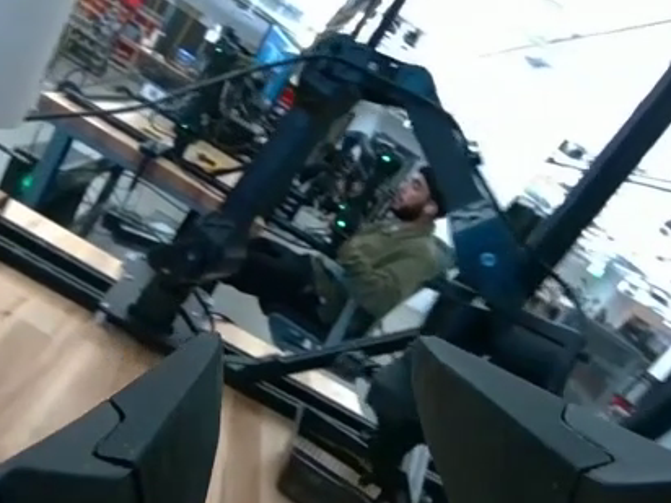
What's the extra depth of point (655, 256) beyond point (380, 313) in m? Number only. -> 1.85
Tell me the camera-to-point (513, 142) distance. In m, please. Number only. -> 4.11
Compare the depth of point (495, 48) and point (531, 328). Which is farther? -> point (495, 48)
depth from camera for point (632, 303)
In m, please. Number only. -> 3.93
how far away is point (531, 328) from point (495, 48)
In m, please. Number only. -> 4.13
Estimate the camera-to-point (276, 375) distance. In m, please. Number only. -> 0.68
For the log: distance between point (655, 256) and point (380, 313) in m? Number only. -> 2.75
